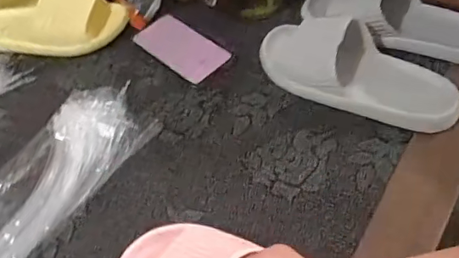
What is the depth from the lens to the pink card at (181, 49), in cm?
74.3
